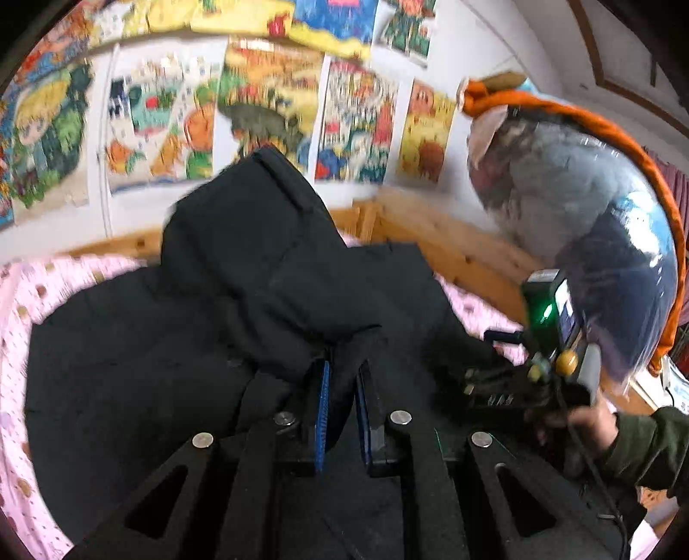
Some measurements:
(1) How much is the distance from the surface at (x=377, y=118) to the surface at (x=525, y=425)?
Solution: Around 0.929 m, point to point.
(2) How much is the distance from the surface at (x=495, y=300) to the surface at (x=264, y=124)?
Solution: Around 0.708 m, point to point.
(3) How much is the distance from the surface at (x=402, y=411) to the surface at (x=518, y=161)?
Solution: Around 0.799 m, point to point.
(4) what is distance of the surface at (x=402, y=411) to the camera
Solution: Roughly 0.077 m.
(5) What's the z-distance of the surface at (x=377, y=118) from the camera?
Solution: Roughly 0.751 m.
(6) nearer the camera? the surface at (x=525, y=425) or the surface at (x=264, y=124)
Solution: The surface at (x=525, y=425) is nearer.
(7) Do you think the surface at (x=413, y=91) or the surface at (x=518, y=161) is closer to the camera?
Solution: Going with the surface at (x=518, y=161).
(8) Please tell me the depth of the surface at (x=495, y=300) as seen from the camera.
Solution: Maybe 0.517 m.
